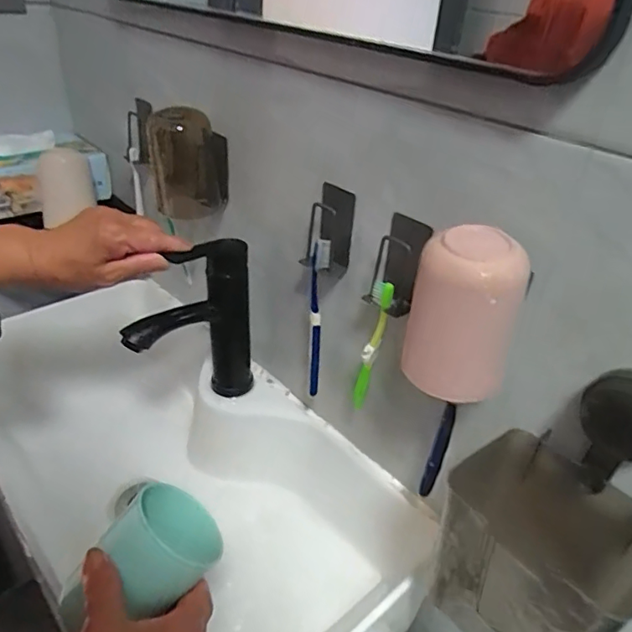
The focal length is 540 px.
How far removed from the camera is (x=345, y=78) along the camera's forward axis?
42.4 centimetres

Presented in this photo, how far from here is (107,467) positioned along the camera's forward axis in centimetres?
68.0

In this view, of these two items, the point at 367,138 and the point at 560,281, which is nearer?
the point at 560,281

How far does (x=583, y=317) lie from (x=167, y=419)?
583mm

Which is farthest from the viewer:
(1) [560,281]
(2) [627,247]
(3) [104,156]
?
(3) [104,156]

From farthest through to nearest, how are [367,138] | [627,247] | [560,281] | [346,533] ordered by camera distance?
[346,533], [367,138], [560,281], [627,247]

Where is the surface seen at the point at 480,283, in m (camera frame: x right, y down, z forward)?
(0.096, -0.019, 0.314)

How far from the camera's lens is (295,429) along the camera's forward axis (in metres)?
0.614

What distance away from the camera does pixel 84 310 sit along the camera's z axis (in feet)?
2.681

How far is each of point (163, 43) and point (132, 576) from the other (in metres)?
0.522

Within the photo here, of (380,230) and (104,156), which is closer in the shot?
(380,230)

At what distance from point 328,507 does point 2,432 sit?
1.384ft

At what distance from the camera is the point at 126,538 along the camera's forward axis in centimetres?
35.8

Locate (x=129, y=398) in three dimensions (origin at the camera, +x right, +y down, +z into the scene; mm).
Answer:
(-268, 119, 776)

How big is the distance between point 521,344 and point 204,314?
329 millimetres

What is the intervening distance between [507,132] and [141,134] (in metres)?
0.486

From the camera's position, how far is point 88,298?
0.818m

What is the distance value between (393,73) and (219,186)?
0.858ft

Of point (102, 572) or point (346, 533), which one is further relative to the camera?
point (346, 533)

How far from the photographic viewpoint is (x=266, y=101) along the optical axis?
0.507 metres

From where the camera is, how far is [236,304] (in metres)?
0.575

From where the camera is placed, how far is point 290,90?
0.478 metres

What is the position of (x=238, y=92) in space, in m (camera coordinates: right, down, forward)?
(-0.076, -0.220, 0.531)
